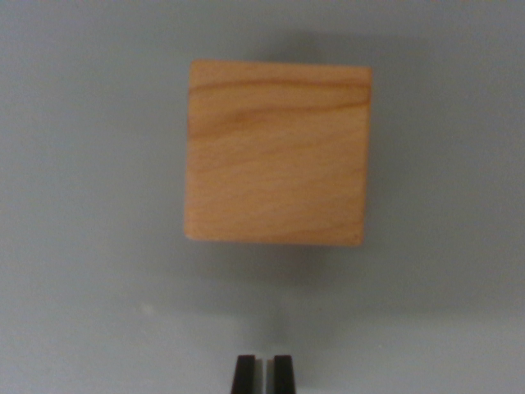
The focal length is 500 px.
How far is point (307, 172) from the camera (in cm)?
12.1
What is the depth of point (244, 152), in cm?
12.1
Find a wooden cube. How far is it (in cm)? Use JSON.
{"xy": [276, 153], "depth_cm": 12.1}
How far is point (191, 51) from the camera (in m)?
0.161
